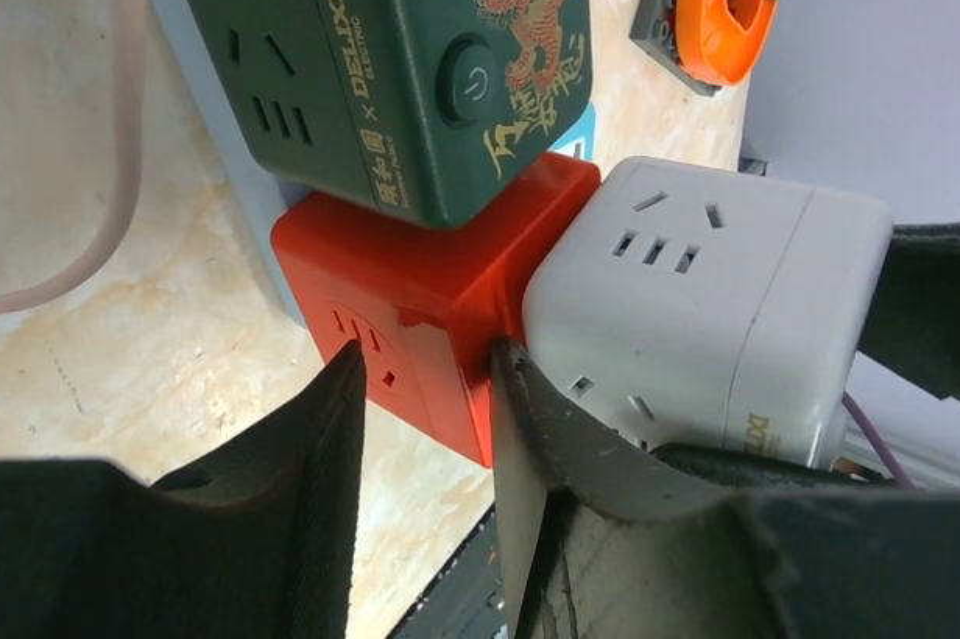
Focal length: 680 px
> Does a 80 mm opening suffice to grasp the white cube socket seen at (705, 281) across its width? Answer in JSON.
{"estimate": true}
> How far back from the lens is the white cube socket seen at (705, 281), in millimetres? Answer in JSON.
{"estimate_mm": 126}
